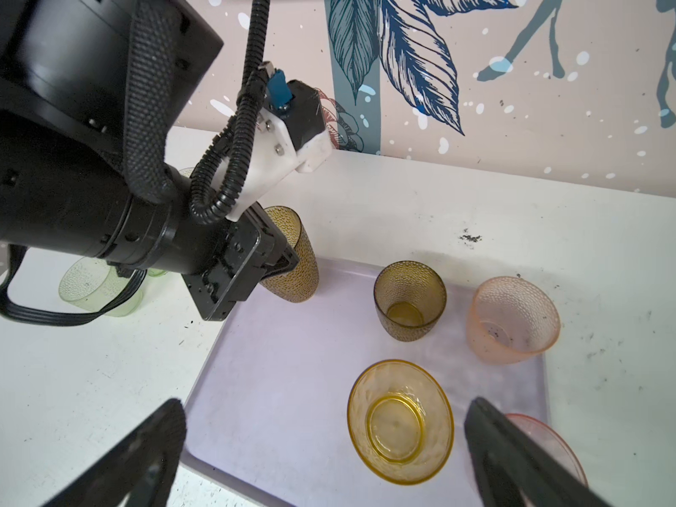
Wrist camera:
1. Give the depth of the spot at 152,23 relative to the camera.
8.7 cm.
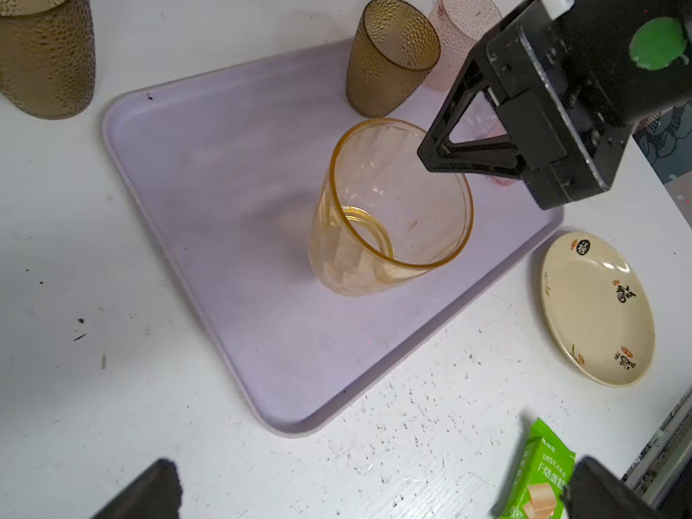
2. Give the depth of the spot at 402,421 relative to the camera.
31.3 cm.
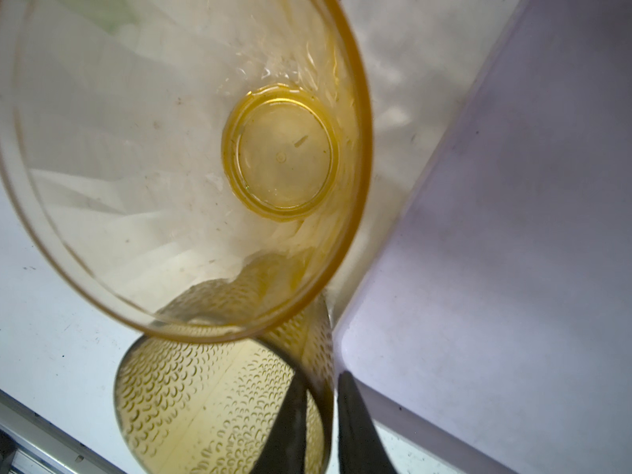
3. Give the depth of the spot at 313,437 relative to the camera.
8.3 cm.
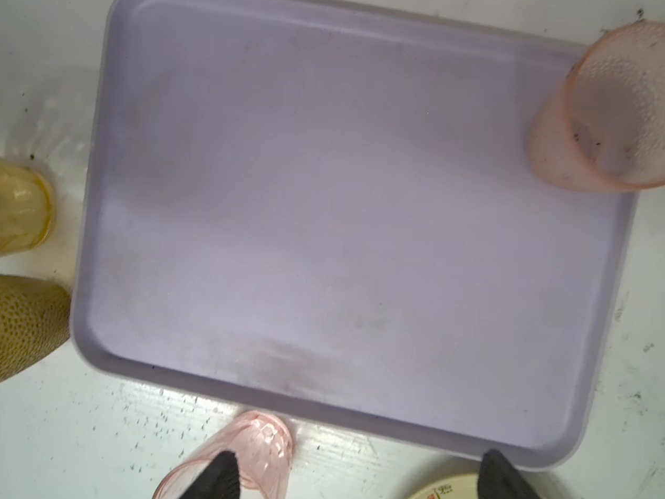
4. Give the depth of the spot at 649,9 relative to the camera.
23.2 cm.
